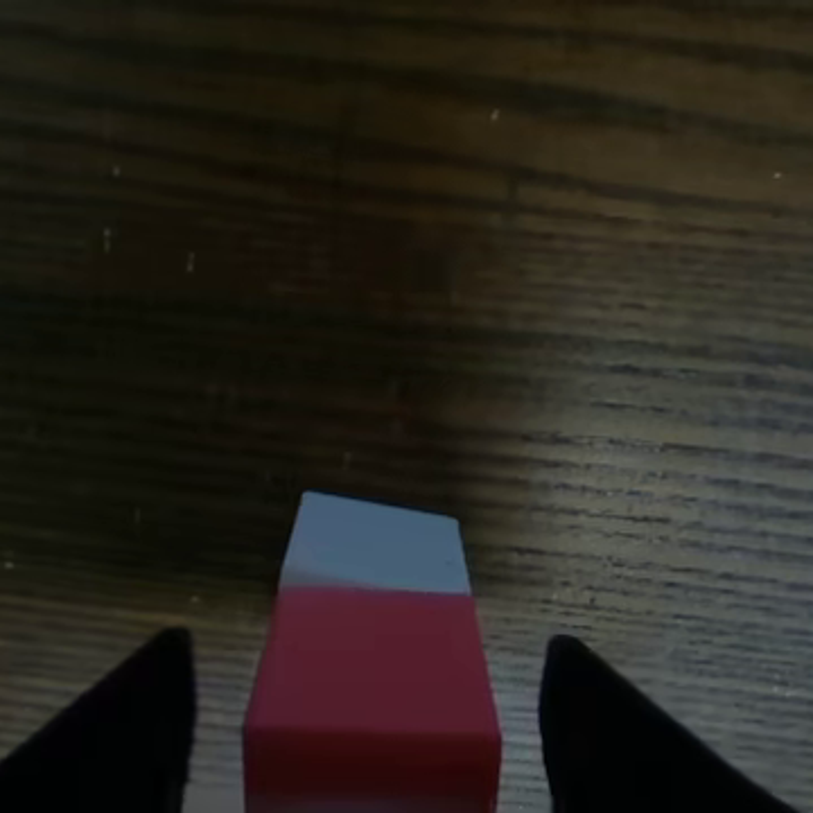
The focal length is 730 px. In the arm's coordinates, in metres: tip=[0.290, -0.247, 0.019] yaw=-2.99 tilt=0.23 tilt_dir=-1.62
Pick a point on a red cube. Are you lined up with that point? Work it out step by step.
Red cube: at (373, 712)
Where the gripper would land: (360, 678)
Offset right in the image ≈ 0.002 m
Offset up in the image ≈ 0.011 m (measured in the arm's xy plane; from this camera angle, the point appears below the landing spot)
Image right, in the arm's axes = (cos(yaw), sin(yaw)) = (cos(-2.99), sin(-2.99)) = (-0.989, -0.151)
Image up, in the arm's axes = (-sin(yaw), cos(yaw)) = (0.151, -0.989)
Move = offset right × image right + offset up × image up = 0.002 × (-0.989, -0.151) + 0.011 × (0.151, -0.989) = (0.000, -0.011) m
Goal = tip + move = (0.290, -0.247) + (0.000, -0.011) = (0.290, -0.258) m
Distance to move = √(0.000² + (-0.011)²) = 0.011 m
Lined up (within 0.02 m)? 0.011 < 0.02, so yes
